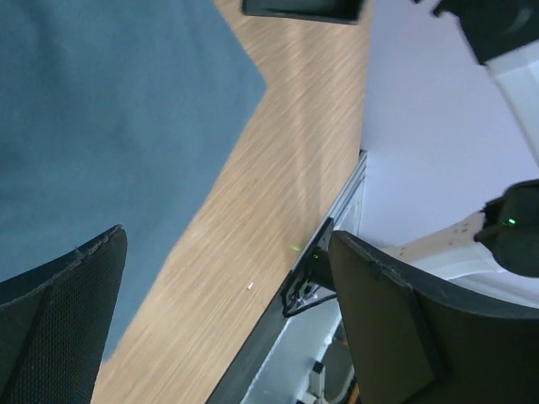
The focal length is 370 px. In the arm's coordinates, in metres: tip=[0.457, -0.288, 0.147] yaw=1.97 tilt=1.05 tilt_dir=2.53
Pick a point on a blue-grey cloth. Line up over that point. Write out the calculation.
Blue-grey cloth: pixel (100, 92)
Spot straight below the gripper: (103, 186)
Offset right in the picture ≈ 0.003 m
Offset up in the picture ≈ 0.048 m
Picture right, in the arm's axes = (cos(yaw), sin(yaw)) = (cos(1.97), sin(1.97)) = (-0.389, 0.921)
Picture up, in the arm's axes = (-sin(yaw), cos(yaw)) = (-0.921, -0.389)
Move = offset right × picture right + offset up × picture up = 0.003 × (-0.389, 0.921) + 0.048 × (-0.921, -0.389) = (-0.045, -0.016) m
Goal = tip + move = (0.457, -0.288) + (-0.045, -0.016) = (0.412, -0.304) m
Distance to move = √((-0.045)² + (-0.016)²) = 0.048 m
Lined up already (within 0.02 m)? 0.048 ≥ 0.02, so no
